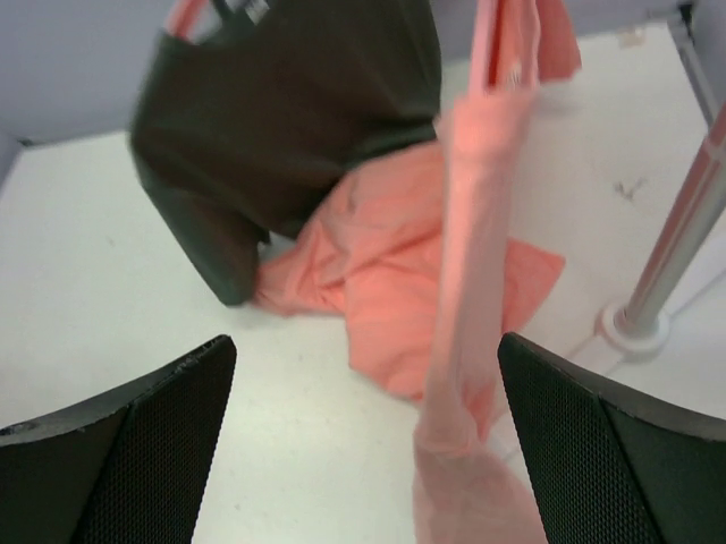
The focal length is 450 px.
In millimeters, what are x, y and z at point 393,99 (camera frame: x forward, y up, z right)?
(534, 216, 25)

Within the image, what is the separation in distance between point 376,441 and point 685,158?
17.90 inches

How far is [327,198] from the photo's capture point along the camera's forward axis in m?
0.552

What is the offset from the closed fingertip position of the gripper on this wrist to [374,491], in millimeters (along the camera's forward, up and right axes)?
(271, -183, 4)

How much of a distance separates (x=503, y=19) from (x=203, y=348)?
26.8 cm

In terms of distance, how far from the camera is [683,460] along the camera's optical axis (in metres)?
0.062

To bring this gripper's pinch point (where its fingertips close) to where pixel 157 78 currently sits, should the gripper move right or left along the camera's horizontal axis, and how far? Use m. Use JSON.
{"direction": "left", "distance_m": 0.174}

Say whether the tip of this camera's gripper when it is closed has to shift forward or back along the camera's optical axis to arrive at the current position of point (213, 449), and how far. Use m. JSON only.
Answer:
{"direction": "back", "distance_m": 0.019}

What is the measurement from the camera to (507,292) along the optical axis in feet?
1.505

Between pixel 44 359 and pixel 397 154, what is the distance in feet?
1.796

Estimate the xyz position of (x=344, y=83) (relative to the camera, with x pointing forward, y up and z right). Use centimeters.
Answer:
(48.0, 21.2, -3.0)

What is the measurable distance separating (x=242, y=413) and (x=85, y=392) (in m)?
0.230

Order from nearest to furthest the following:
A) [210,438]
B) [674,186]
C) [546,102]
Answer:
[210,438] → [674,186] → [546,102]

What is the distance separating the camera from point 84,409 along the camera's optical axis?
86 mm

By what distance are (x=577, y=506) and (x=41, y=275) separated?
2.643ft

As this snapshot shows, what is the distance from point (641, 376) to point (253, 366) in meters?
0.397

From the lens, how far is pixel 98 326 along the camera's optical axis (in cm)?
60.1

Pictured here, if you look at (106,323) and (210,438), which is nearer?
(210,438)

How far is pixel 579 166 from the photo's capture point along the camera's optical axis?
518 mm

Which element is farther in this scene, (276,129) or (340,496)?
(276,129)

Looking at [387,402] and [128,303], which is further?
[128,303]

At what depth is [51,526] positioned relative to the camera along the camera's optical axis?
0.065m

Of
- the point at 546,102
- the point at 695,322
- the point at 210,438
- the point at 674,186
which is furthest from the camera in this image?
the point at 546,102

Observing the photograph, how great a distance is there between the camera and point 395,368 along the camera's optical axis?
44.0 cm

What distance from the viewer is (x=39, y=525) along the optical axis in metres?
0.063

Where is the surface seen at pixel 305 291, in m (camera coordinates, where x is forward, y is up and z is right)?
(0.507, -0.015, -0.075)

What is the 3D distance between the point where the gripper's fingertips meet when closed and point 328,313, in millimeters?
373
